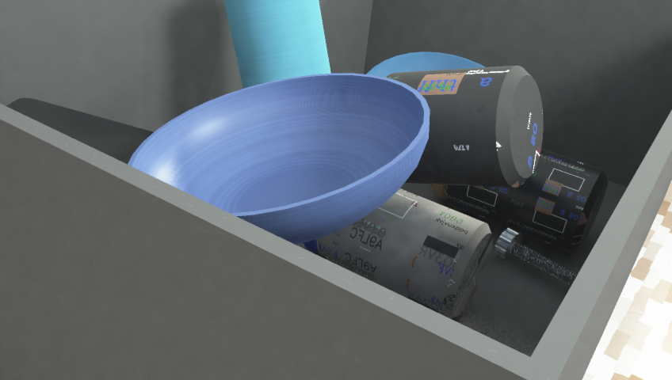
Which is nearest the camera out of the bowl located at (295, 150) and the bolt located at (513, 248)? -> the bowl
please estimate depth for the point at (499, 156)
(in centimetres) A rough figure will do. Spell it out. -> thirty-nine centimetres
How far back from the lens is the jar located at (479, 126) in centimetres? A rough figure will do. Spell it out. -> thirty-nine centimetres
